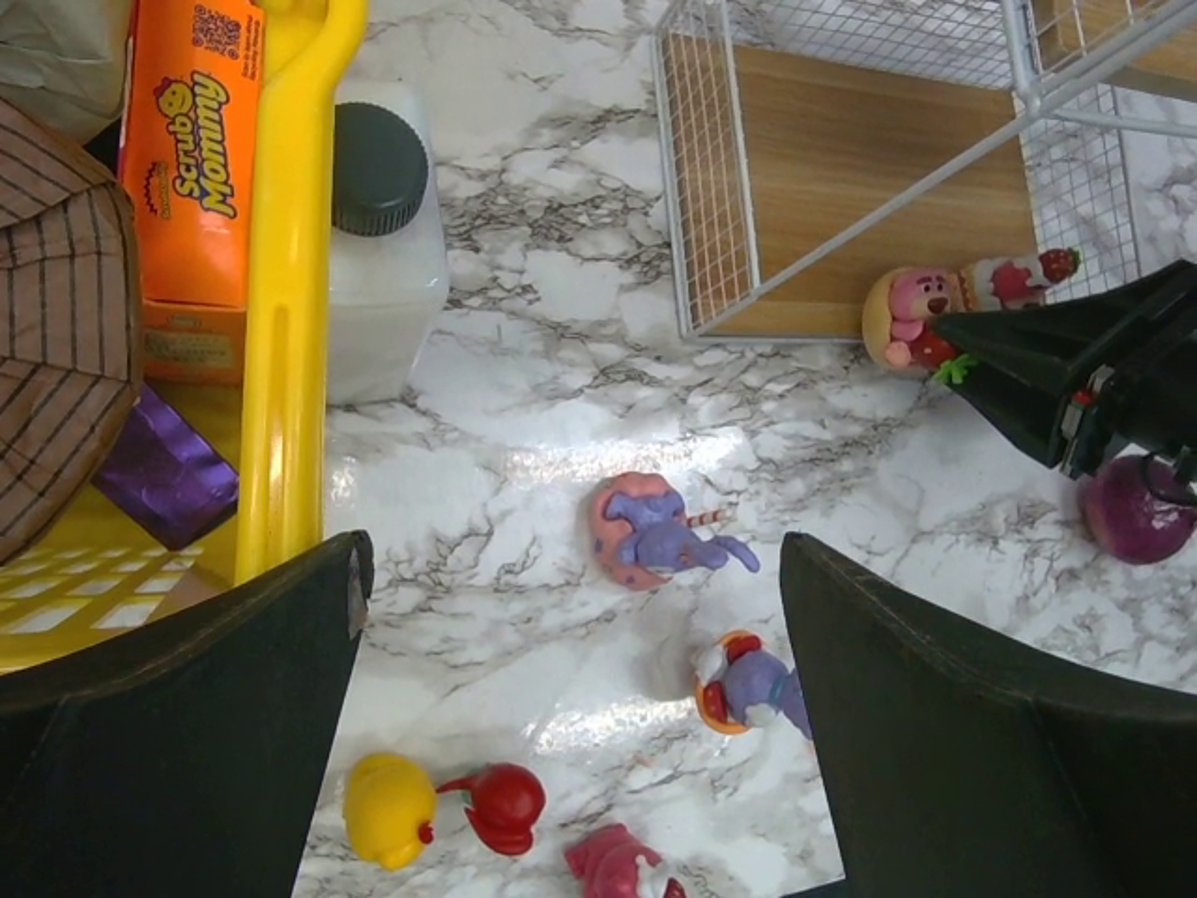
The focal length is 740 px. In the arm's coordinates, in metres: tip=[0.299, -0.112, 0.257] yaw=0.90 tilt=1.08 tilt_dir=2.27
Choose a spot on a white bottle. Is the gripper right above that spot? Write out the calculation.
White bottle: at (382, 225)
Where the gripper would land: (426, 570)
Offset right in the image ≈ -0.037 m
Offset up in the image ≈ 0.097 m
Image right, in the arm's axes = (cos(yaw), sin(yaw)) = (cos(0.90), sin(0.90)) = (0.622, 0.783)
Image up, in the arm's axes = (-sin(yaw), cos(yaw)) = (-0.783, 0.622)
Move = offset right * image right + offset up * image up = -0.037 * (0.622, 0.783) + 0.097 * (-0.783, 0.622) = (-0.099, 0.031) m
Goal = tip + move = (0.299, -0.112) + (-0.099, 0.031) = (0.200, -0.081) m
Length of the move = sqrt((-0.099)^2 + 0.031^2) = 0.104 m
Lined up (within 0.02 m)? 0.104 >= 0.02, so no
